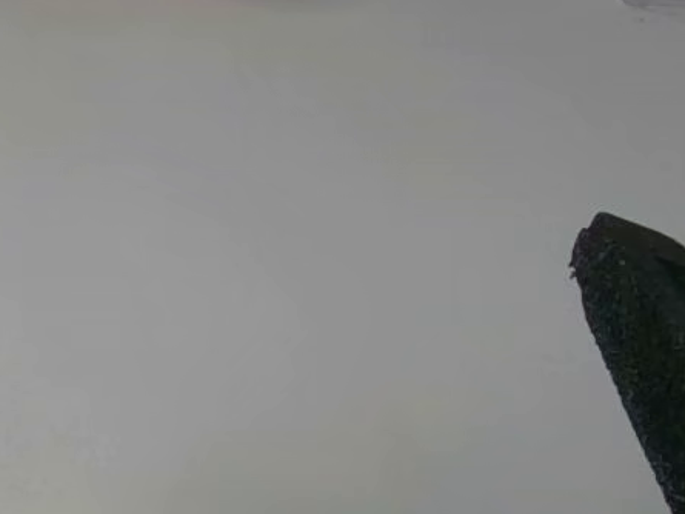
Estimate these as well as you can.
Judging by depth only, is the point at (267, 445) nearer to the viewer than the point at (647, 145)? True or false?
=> True.
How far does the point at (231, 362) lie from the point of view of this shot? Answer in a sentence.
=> In camera coordinates, the point at (231, 362) has a depth of 28.4 centimeters.
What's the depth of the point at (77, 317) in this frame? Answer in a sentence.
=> The depth of the point at (77, 317) is 28.4 centimeters.
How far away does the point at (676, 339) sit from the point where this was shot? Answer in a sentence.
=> From the look of it, the point at (676, 339) is 10.8 centimeters from the camera.
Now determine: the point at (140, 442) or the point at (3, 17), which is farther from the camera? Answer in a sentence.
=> From the camera's viewpoint, the farther of the point at (140, 442) and the point at (3, 17) is the point at (3, 17).
